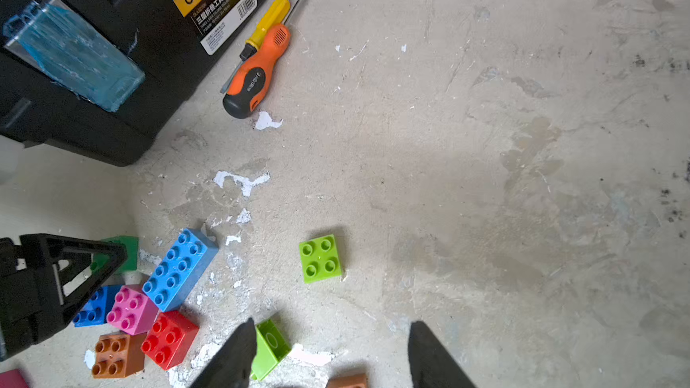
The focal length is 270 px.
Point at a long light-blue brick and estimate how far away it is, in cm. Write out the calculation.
Location: (179, 267)
Edges: (164, 257), (197, 281)
Apparent size = sqrt((197 - 164)**2 + (281 - 257)**2) = 41 px
Actual size ~ 3.6 cm
Depth = focal length * actual size / apparent size = 270 * 3.6 / 41 = 23.7 cm
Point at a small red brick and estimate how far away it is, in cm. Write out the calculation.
Location: (169, 338)
Edges: (151, 329), (188, 350)
Apparent size = sqrt((188 - 151)**2 + (350 - 329)**2) = 43 px
Actual size ~ 3.5 cm
Depth = focal length * actual size / apparent size = 270 * 3.5 / 43 = 22.0 cm
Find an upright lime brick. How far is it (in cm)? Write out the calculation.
Location: (320, 257)
Edges: (301, 263), (338, 254)
Apparent size = sqrt((338 - 301)**2 + (263 - 254)**2) = 38 px
Actual size ~ 3.2 cm
Depth = focal length * actual size / apparent size = 270 * 3.2 / 38 = 22.7 cm
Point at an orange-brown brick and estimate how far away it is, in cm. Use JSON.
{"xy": [116, 356], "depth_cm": 23.3}
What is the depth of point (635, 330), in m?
0.19
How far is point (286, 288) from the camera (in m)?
0.24
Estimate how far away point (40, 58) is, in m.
0.19
